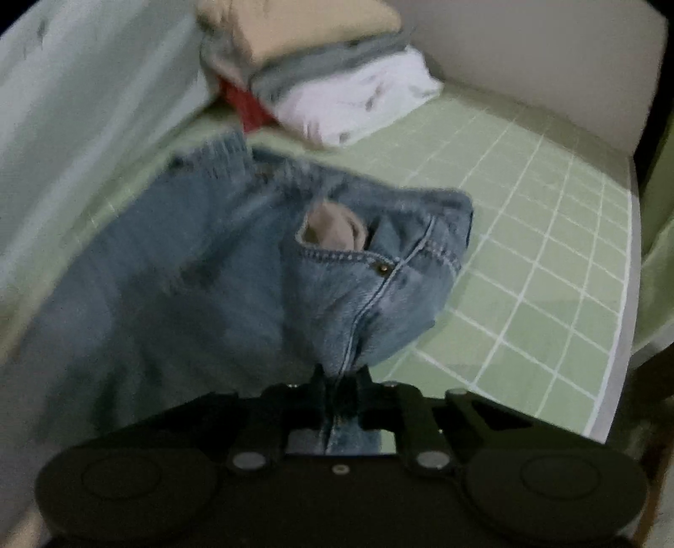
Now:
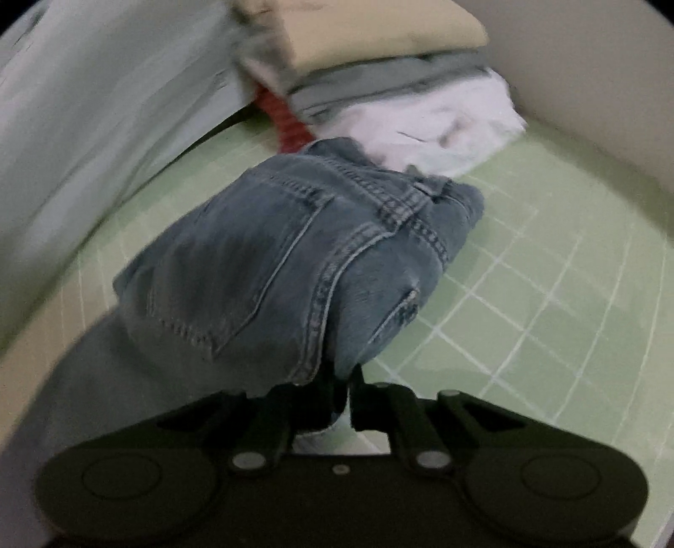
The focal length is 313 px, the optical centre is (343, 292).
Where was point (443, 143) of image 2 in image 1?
[370, 106]
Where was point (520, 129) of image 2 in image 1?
[435, 89]
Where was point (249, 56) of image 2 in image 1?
[214, 57]
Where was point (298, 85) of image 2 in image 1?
[255, 74]
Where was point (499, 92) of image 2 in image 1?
[416, 63]
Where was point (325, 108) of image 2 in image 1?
[277, 88]
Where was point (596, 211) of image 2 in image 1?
[503, 140]
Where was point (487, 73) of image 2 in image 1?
[404, 49]
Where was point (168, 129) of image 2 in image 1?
[149, 122]
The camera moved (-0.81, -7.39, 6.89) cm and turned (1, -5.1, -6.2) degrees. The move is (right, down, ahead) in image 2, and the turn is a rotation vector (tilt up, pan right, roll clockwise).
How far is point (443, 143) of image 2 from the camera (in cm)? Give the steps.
Same point in image 1: (370, 106)
Lens distortion: too large to triangulate
Depth by eye ≈ 25.1 cm
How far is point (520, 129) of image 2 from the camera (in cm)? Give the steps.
Same point in image 1: (435, 89)
Lens distortion: too large to triangulate
Depth by eye ≈ 27.4 cm
